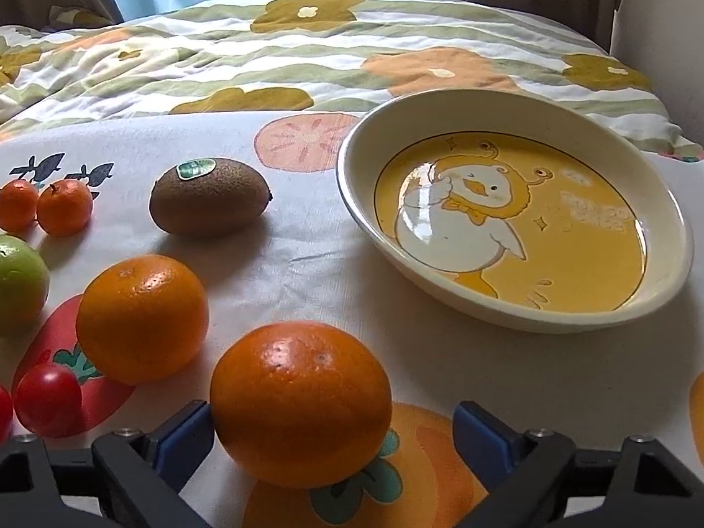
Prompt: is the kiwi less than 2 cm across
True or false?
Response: false

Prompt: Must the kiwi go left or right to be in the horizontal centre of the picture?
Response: right

